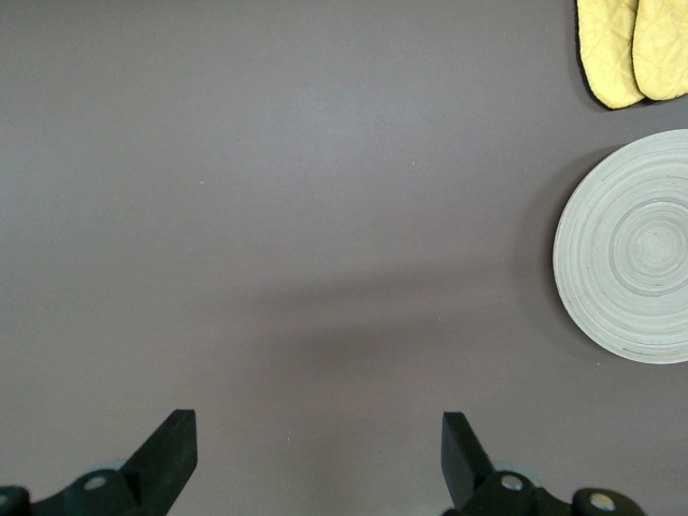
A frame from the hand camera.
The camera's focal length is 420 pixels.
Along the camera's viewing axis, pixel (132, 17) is 51.5cm out.
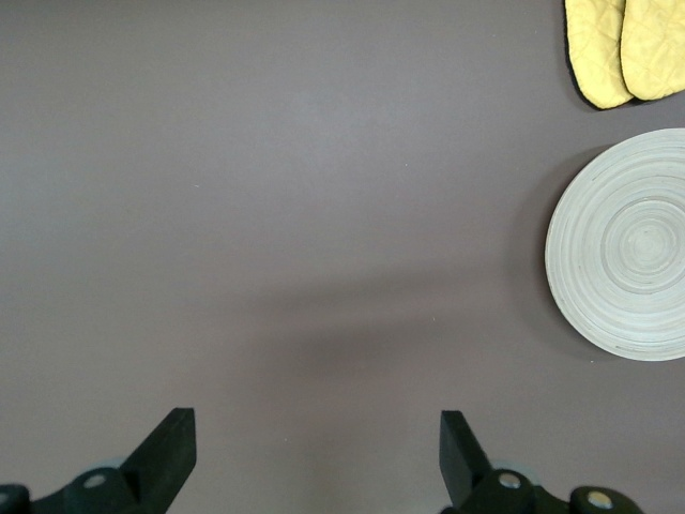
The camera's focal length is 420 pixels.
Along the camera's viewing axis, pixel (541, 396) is 59.1cm out.
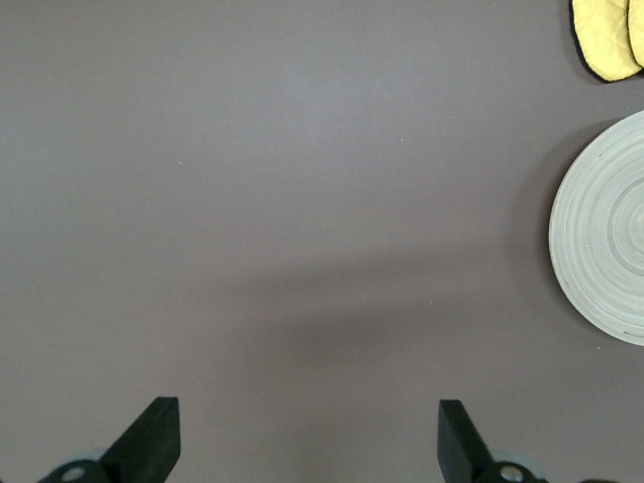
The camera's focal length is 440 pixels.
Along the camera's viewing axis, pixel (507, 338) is 57.2cm out.
